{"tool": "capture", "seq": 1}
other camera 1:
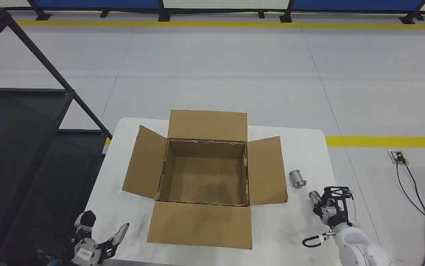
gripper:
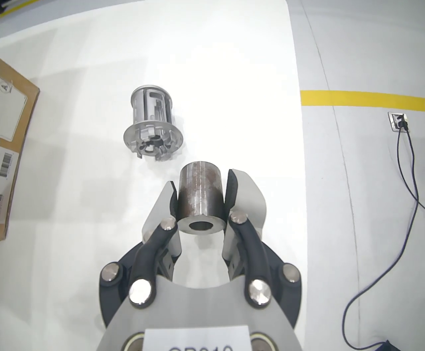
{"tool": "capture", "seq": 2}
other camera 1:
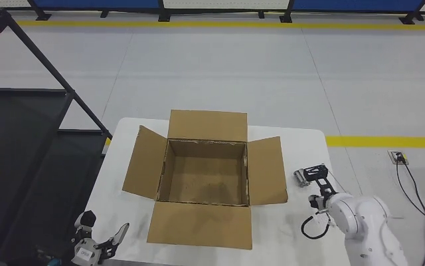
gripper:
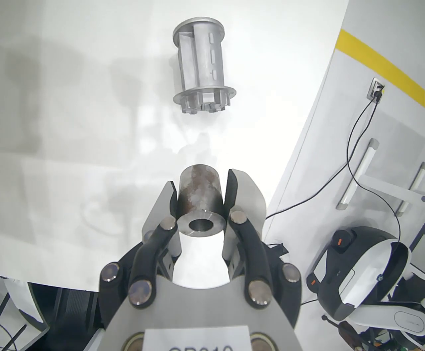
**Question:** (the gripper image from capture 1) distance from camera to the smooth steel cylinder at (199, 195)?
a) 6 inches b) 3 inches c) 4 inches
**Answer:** c

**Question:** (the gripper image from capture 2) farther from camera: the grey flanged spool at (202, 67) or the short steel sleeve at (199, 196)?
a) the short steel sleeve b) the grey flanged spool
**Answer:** b

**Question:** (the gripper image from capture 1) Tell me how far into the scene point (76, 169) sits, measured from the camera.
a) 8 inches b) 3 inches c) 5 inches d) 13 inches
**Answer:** a

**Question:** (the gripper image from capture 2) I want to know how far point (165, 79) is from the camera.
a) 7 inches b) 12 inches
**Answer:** a

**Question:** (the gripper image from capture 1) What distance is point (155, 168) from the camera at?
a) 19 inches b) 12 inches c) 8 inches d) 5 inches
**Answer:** c

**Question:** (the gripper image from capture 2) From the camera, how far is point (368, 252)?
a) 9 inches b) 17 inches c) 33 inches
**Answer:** c

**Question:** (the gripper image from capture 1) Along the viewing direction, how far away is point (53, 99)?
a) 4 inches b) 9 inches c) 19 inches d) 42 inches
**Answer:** b

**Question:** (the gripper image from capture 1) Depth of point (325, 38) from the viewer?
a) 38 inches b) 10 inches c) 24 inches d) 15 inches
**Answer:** a

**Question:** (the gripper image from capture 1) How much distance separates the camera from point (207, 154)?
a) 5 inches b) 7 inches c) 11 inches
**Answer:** b

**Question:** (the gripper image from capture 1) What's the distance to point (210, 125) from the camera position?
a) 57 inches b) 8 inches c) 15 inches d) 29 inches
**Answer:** b

